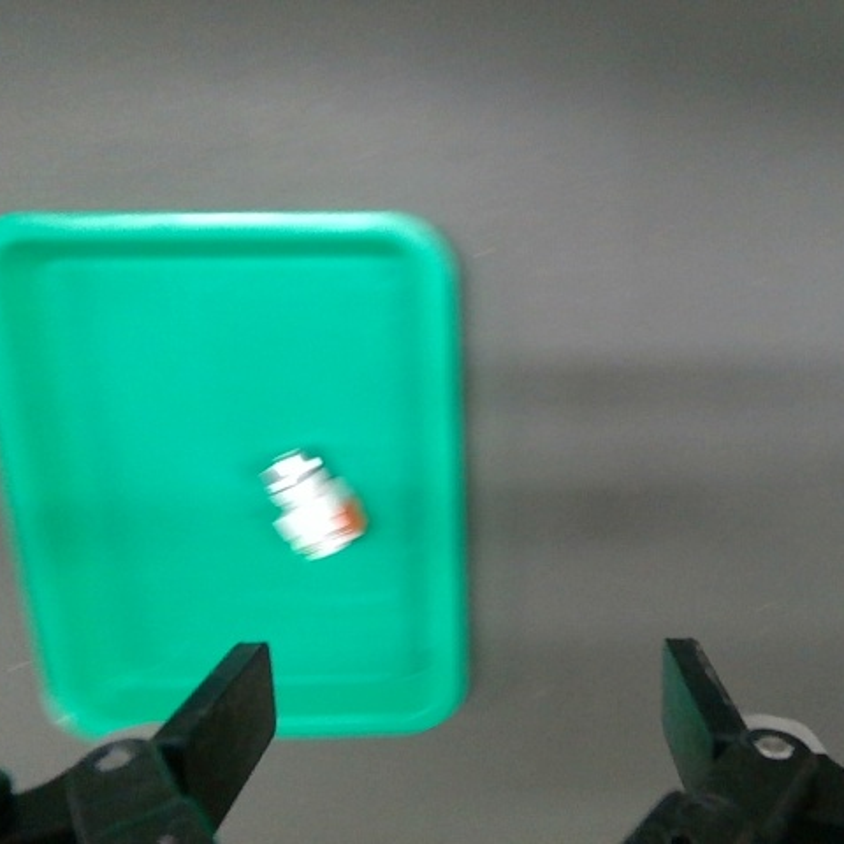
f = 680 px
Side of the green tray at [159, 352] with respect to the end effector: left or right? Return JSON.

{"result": "left"}

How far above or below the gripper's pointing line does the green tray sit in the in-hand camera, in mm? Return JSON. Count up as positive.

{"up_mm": 87}

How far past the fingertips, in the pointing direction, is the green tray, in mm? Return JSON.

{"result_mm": 251}

